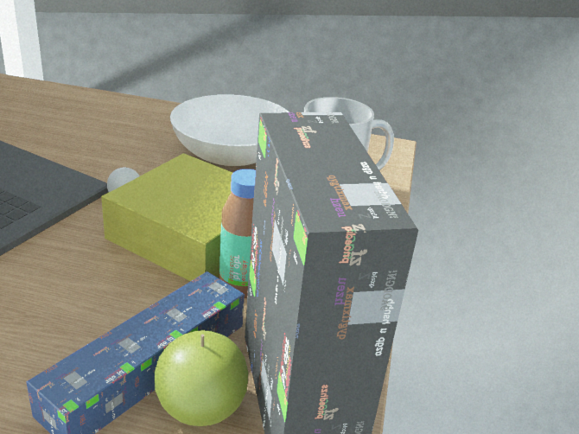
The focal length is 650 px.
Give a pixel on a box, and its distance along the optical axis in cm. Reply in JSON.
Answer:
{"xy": [171, 215], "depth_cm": 64.1}

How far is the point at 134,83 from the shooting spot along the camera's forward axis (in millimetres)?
2731

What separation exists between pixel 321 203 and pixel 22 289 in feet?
1.226

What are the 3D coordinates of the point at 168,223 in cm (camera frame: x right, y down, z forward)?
(-11.7, 0.6, 62.9)

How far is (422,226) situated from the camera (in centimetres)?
195.9

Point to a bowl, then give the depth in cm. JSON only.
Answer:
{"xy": [221, 127], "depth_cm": 92.1}

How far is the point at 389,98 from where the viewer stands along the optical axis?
9.249 feet

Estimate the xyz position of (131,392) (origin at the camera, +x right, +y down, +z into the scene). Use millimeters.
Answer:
(-121, 134, 495)

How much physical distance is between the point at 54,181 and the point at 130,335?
1.033 feet

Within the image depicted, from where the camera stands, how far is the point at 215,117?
92.1 cm

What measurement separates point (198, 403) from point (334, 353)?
12.6 centimetres

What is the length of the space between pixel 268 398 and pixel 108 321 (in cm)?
18.9

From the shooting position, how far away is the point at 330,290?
1.187 feet

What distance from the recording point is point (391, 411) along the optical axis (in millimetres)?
1342

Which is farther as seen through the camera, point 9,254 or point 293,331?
point 9,254

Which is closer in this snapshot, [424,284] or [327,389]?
[327,389]

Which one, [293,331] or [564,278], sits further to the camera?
[564,278]

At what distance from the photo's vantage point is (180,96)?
265.3 cm

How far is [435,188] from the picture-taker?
7.110 ft
